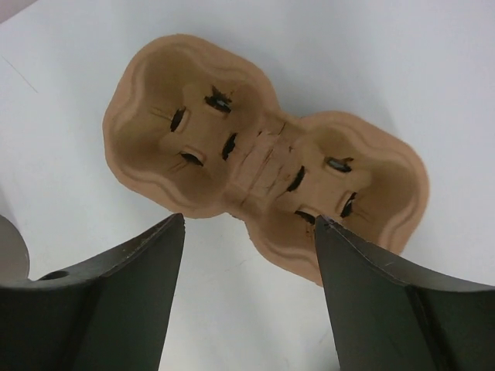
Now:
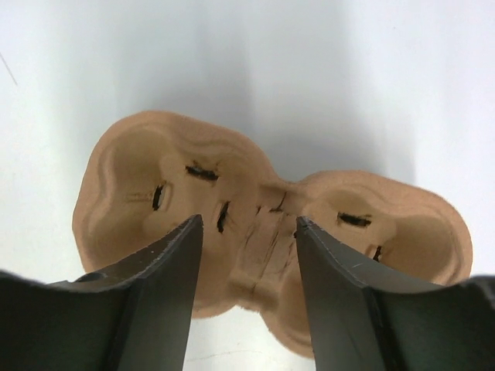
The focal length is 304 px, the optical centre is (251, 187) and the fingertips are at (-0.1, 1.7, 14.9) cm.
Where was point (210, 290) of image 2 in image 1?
[206, 197]
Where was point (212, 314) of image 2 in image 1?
[204, 215]
